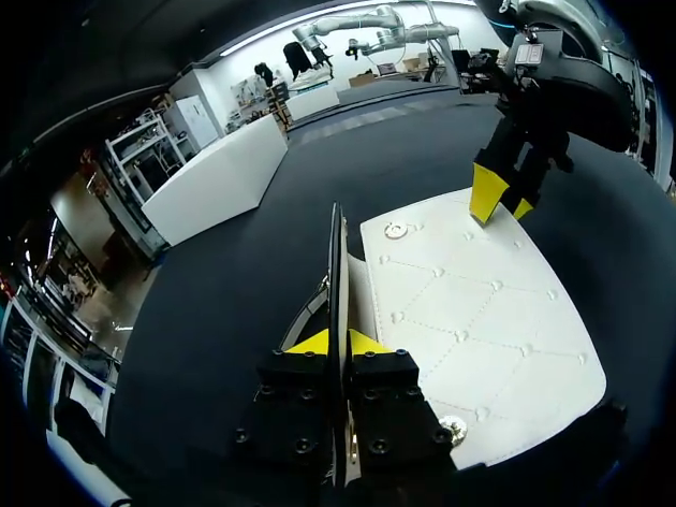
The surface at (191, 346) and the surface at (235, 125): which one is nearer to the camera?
surface at (191, 346)
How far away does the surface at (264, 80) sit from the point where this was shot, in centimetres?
407.2
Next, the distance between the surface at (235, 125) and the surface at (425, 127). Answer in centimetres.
578.1
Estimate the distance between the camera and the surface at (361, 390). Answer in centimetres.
7.0
